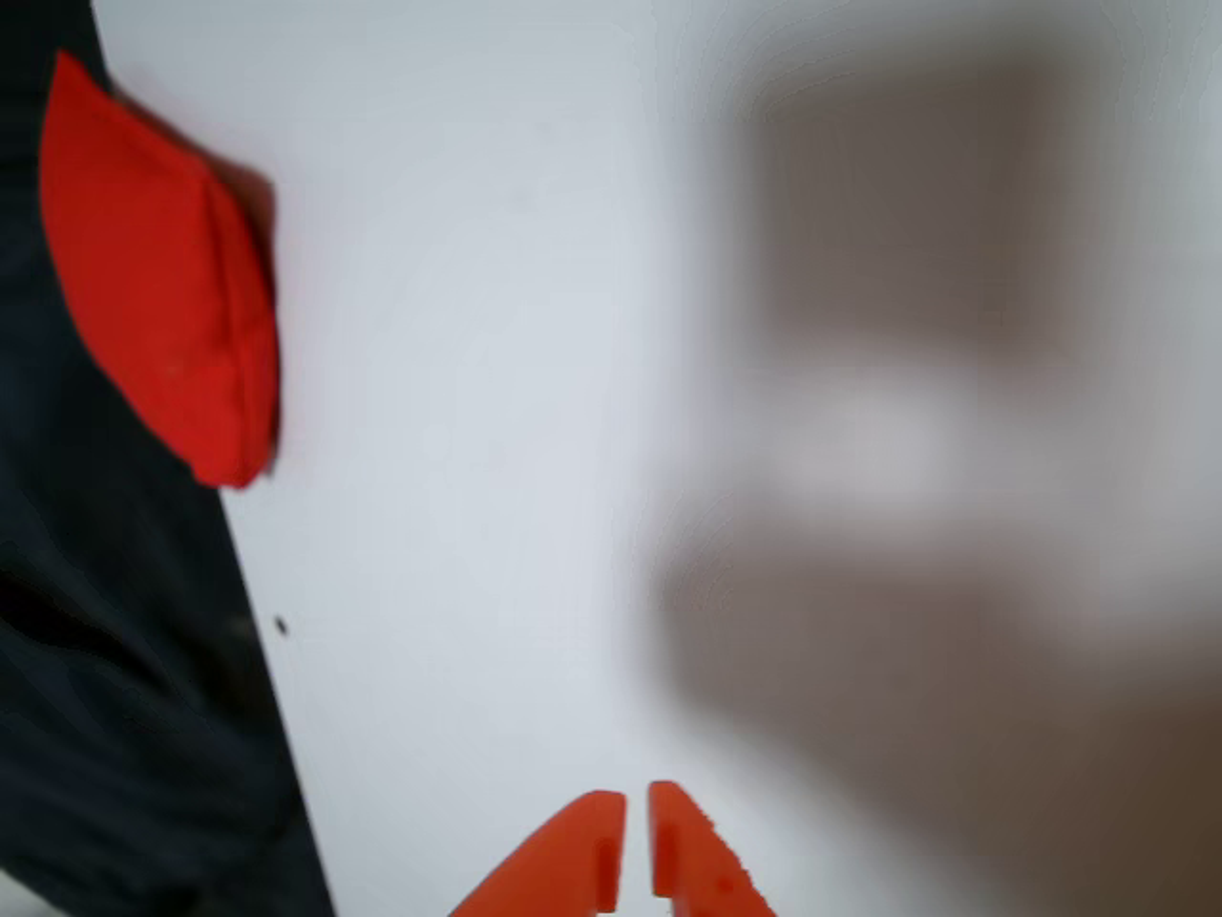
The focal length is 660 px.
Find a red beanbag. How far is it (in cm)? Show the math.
Location: (167, 291)
Endpoints: (90, 78), (236, 484)
Span in pixels = sqrt((236 - 90)^2 + (484 - 78)^2) = 431 px
Real span: about 11.6 cm
Distance from the camera = focal length * real span / span in pixels = 660 * 11.6 / 431 = 17.8 cm
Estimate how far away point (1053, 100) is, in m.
0.081
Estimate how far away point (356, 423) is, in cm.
17.5
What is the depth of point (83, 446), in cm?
33.4
